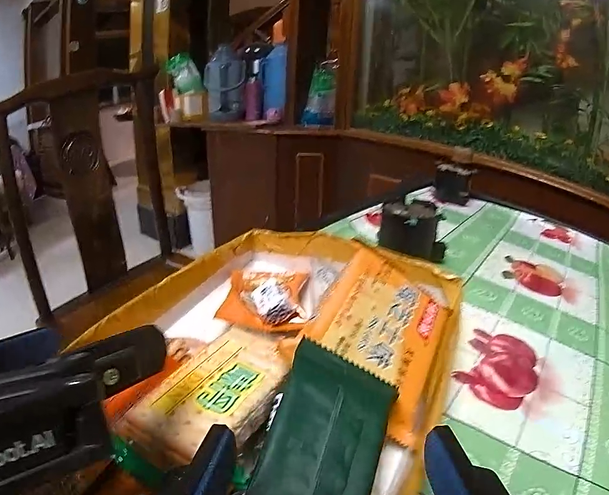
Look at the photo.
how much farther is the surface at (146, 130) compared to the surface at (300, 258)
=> 55 cm
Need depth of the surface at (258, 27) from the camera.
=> 174 cm
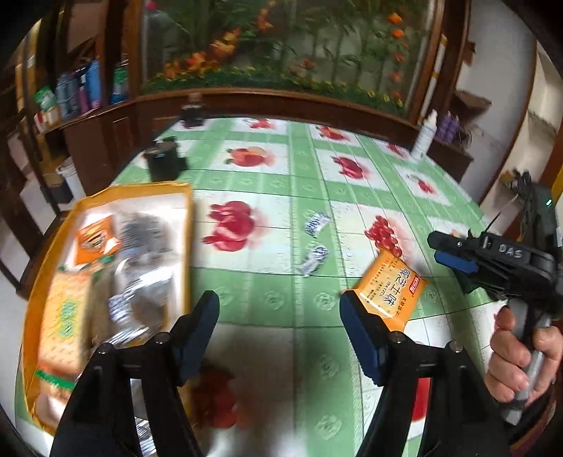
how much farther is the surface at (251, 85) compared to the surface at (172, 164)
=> 72 cm
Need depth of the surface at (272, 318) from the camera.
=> 19 cm
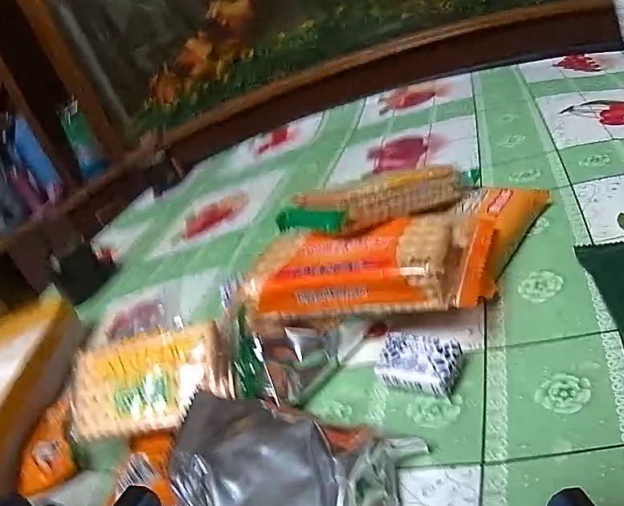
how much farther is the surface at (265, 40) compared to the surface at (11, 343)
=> 92 cm
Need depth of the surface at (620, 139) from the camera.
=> 31 cm
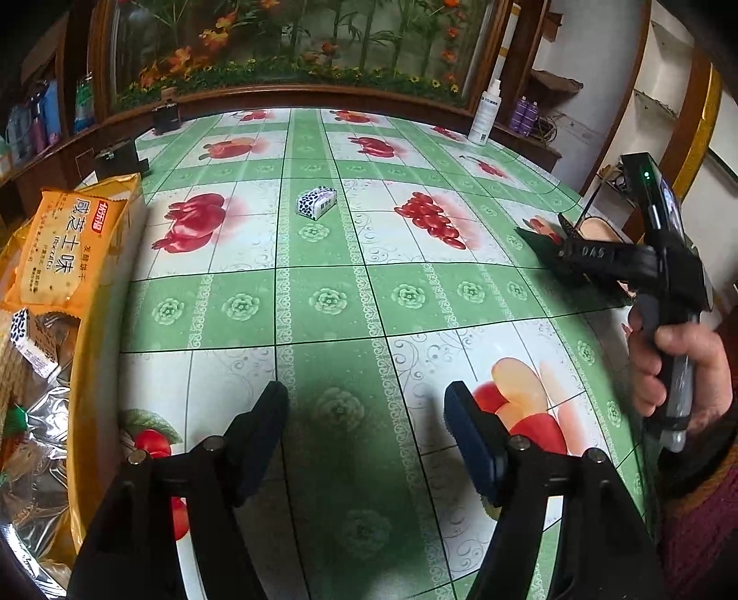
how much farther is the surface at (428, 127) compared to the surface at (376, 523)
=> 44 cm
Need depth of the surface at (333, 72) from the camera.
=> 90 cm
